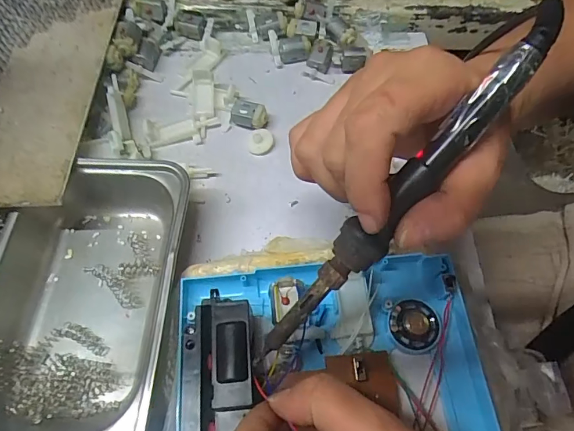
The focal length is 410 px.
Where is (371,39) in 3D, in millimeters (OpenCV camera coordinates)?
(81, -168, 392)

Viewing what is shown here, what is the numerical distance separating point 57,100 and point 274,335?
239 mm

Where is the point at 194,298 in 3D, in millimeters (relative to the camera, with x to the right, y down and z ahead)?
(-54, 49, 243)

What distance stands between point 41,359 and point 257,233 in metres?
0.16

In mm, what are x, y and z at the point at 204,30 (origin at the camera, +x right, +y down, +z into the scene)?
(-78, -173, 391)

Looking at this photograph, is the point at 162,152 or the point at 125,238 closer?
the point at 125,238

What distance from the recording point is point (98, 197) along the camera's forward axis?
0.30 meters

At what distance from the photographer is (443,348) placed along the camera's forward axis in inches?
9.27

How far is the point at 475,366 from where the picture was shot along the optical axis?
0.23 meters

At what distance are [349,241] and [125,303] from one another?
169mm

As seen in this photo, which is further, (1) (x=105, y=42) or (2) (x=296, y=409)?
(1) (x=105, y=42)

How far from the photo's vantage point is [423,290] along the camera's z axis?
0.24 metres

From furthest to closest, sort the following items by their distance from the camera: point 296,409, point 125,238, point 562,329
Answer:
point 562,329 → point 125,238 → point 296,409

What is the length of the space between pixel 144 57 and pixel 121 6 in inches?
2.33

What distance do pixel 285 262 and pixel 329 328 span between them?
0.05m

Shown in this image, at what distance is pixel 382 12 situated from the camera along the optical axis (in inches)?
15.84

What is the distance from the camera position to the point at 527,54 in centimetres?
16.0

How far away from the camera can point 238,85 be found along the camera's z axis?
37.3 centimetres

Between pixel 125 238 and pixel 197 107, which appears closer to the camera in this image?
pixel 125 238

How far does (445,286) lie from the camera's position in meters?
0.24

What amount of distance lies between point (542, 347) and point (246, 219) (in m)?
0.26

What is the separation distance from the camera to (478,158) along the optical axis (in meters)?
0.18

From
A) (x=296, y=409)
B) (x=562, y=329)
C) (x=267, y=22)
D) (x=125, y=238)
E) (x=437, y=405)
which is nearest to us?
(x=296, y=409)
